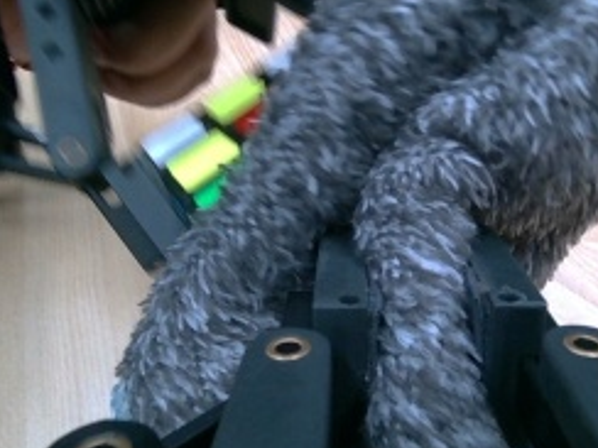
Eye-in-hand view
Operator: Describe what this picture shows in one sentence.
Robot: A grey furry object is seen up close between dark gripper parts, with a blurry hand and some colourful blocks on a pale wooden surface behind it.
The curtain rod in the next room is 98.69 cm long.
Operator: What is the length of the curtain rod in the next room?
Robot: The curtain rod in the next room is 98.69 cm long.
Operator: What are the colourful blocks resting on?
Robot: The colourful blocks are resting on a light wooden surface.
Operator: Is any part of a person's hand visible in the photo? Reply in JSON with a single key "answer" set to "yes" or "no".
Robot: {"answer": "yes"}
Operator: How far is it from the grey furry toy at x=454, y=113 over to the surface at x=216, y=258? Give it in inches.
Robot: 1.8
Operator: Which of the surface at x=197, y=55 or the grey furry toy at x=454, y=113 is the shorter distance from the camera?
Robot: grey furry toy at x=454, y=113
